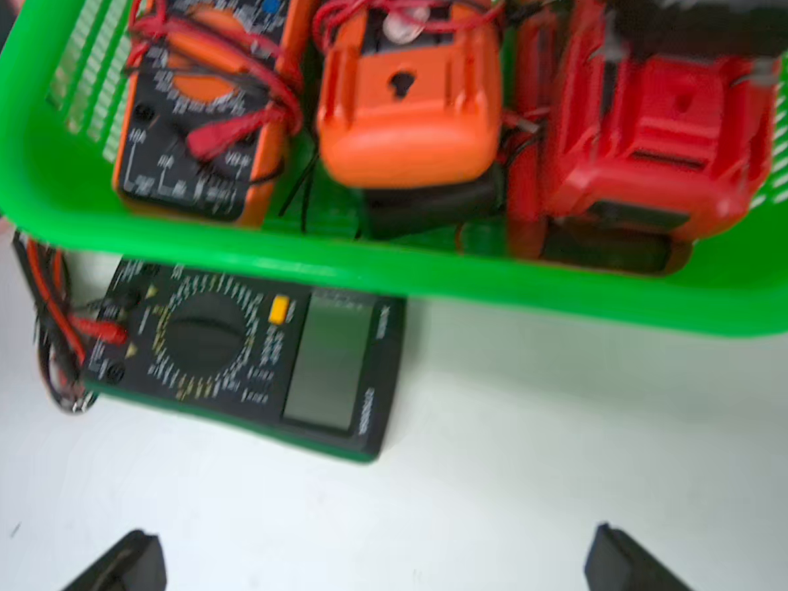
Input: Estimate the distance from the fingertips to the orange multimeter @ (220, 15). Measure in centimetres. No need to be exact. Format: JSON
Output: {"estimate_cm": 23}
Input: Which way, up or down in the wrist camera picture, should the jaws move so they point straight at the green basket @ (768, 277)? Format: JSON
Output: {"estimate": "up"}
Input: What is the depth gap between the gripper fingertips and the green basket, along the approach direction only in centimetres? No need to be exact. Format: JSON
Output: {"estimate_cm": 9}
Input: The green basket is on the left or the right of the end effector? Format: JSON
Output: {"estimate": "right"}
